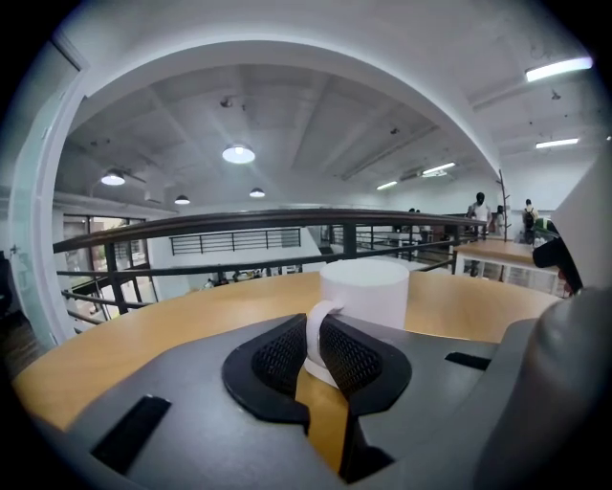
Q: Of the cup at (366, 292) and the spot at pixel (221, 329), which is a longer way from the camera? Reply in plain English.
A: Out of the cup at (366, 292) and the spot at pixel (221, 329), the one further from the camera is the spot at pixel (221, 329).
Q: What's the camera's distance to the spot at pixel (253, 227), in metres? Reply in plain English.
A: The estimated depth of the spot at pixel (253, 227) from the camera is 0.58m.
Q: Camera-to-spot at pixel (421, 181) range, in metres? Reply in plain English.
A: The camera sees the spot at pixel (421, 181) at a depth of 4.93m.
